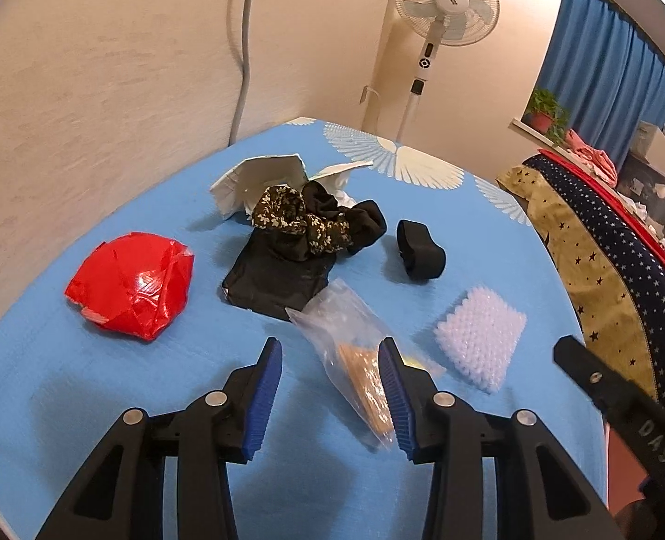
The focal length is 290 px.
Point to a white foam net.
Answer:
[483, 337]

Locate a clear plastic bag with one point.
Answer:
(354, 340)

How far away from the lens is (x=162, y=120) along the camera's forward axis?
19.7 cm

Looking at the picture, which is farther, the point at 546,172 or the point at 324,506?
the point at 546,172

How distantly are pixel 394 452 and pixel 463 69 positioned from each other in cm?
154.0

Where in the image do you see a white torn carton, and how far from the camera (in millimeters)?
(256,182), 194 millimeters

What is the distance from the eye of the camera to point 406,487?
110 millimetres

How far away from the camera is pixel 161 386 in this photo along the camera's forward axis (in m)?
0.12

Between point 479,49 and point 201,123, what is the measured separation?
4.692ft

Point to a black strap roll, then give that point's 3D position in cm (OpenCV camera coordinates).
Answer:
(418, 249), at (6.6, -1.6, 21.5)

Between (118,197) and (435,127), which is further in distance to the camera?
(435,127)

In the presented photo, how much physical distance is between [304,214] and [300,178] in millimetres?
26

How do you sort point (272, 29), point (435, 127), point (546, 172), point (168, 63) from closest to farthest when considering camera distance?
point (168, 63) → point (272, 29) → point (546, 172) → point (435, 127)

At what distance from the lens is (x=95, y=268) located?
0.13m

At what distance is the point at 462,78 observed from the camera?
3.516 ft

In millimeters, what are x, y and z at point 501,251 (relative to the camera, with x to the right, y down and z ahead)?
(206, -23, 307)

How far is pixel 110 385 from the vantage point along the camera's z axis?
0.359 feet

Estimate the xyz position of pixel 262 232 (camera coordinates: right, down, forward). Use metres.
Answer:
(-0.055, -0.030, 0.219)

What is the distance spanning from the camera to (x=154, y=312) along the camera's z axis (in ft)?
0.45

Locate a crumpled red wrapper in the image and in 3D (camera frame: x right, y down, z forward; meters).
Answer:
[133, 286], at (-0.112, 0.009, 0.133)

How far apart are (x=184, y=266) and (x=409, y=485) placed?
0.587ft

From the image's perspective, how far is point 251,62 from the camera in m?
0.27
